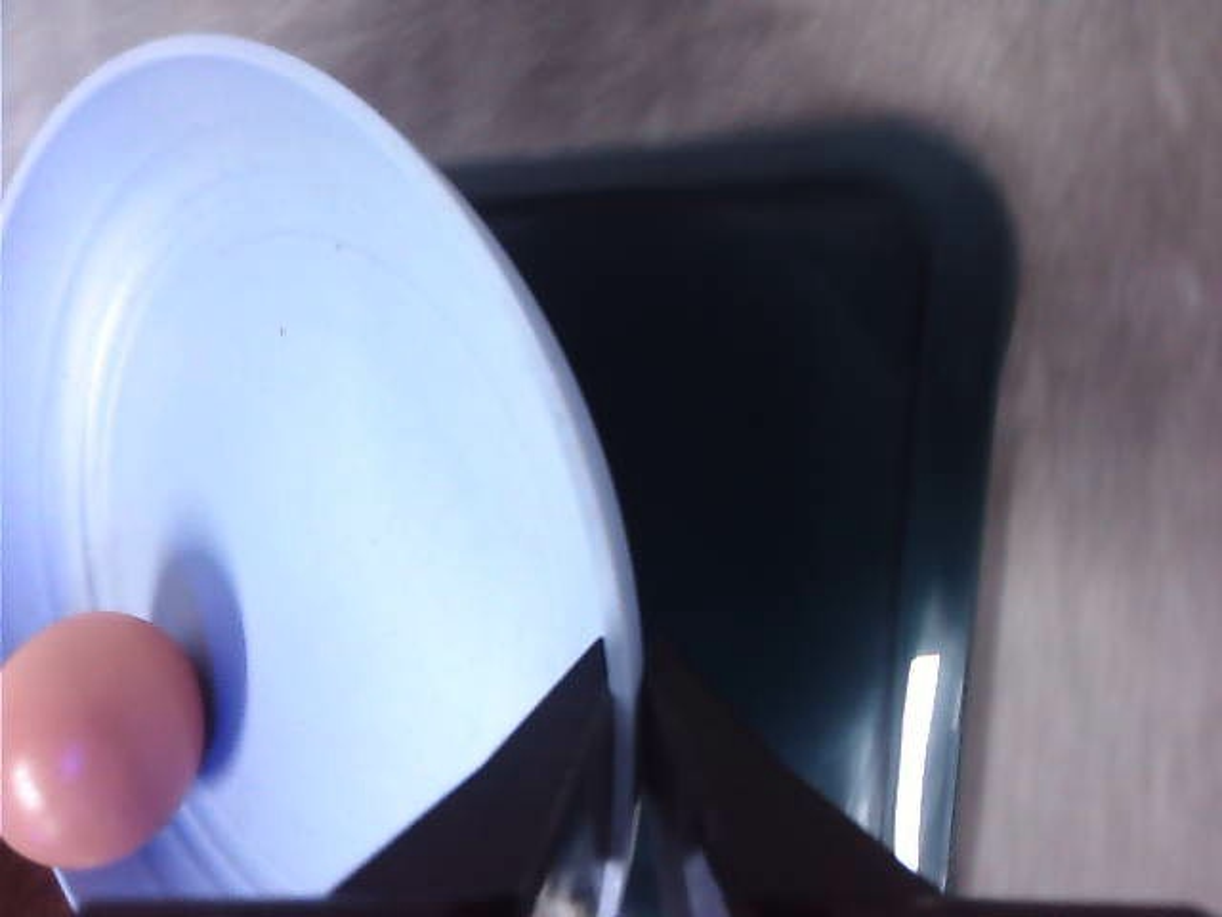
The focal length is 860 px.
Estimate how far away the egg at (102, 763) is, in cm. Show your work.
Real size ≈ 5.2 cm
Edges: (102, 612), (102, 864)
Apparent size = 864 - 612 = 252 px
Depth = focal length * real size / apparent size = 860 * 5.2 / 252 = 17.7 cm
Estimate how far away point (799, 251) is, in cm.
15.8
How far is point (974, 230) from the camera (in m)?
0.142
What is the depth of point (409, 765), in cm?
16.2
